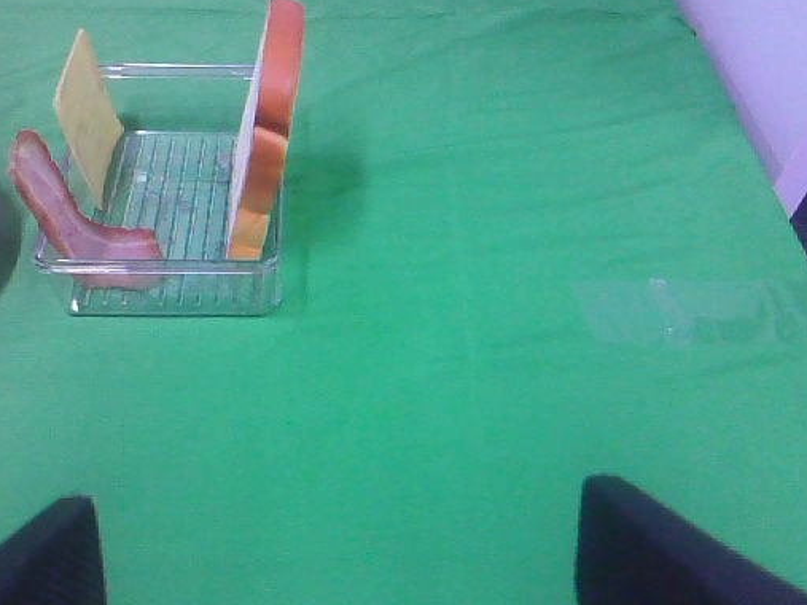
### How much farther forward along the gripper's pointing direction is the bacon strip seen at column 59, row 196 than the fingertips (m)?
It's 0.350 metres.

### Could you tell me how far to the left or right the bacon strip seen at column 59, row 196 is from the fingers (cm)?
Maybe 14.4 centimetres to the left.

